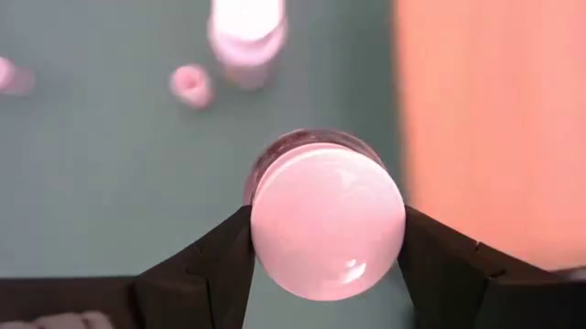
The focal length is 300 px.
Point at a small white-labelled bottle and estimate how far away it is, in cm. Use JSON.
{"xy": [247, 23], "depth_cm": 23.3}
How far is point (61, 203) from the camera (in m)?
0.326
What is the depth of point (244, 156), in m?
0.361
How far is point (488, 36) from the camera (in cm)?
25.4
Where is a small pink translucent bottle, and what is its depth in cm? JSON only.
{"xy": [322, 195], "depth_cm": 8.8}
